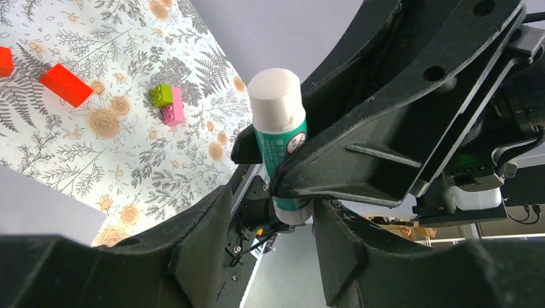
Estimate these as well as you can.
The straight-line distance between the gripper tips and the glue stick @ (279, 121) is 0.065 metres.
The gap between the jaw tips and the small white cap @ (275, 85) is about 0.073 metres.
